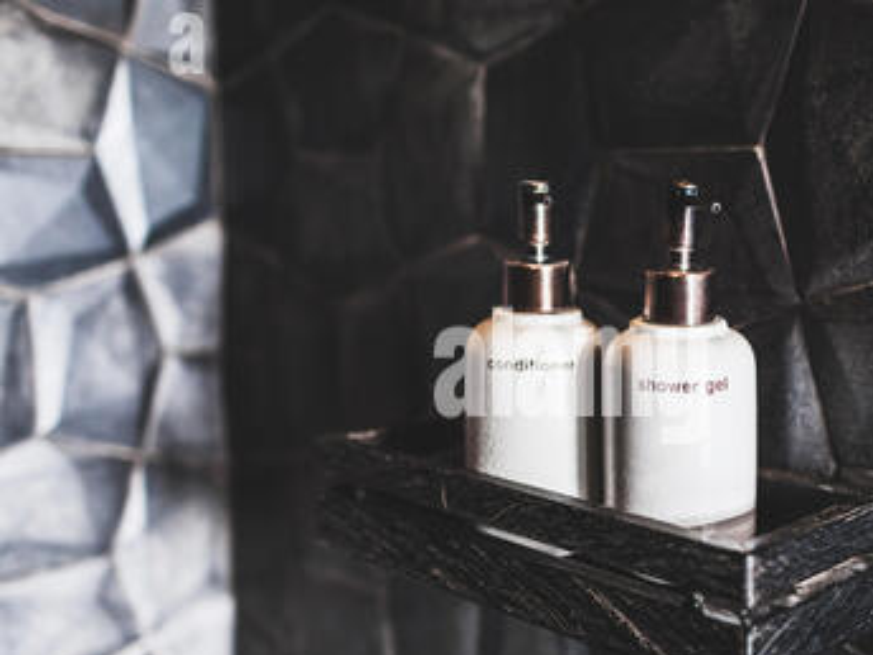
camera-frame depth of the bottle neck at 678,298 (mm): 938
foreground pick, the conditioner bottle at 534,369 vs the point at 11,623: conditioner bottle at 534,369
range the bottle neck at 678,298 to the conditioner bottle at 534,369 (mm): 96
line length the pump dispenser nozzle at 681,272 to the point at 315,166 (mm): 416
